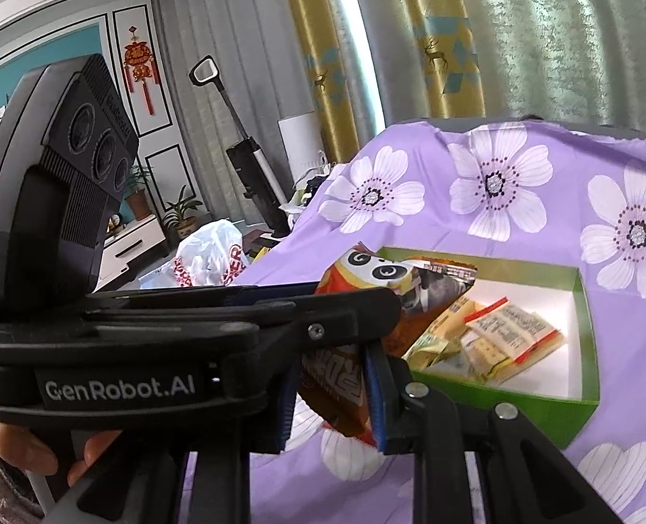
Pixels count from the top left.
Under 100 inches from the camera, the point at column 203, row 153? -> yes
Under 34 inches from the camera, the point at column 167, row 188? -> no
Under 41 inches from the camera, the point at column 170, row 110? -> no
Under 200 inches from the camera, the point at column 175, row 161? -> yes
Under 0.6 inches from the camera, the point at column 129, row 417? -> no
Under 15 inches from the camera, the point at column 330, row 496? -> yes
